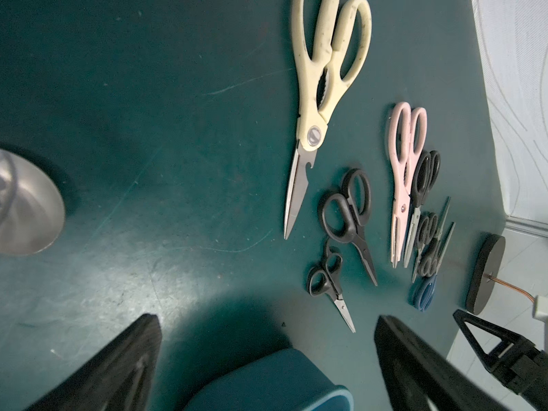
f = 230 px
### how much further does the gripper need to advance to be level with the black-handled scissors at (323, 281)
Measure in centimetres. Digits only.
12.1

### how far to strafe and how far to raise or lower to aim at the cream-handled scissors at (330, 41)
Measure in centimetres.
right by 4.7, up by 11.0

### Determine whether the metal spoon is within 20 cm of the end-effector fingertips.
Yes.

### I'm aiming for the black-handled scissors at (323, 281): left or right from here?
right

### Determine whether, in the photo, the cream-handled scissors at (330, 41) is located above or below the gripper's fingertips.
Above.

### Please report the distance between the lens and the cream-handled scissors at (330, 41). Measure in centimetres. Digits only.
17.5

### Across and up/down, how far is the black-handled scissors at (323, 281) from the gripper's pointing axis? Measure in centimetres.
right by 5.8, down by 9.6

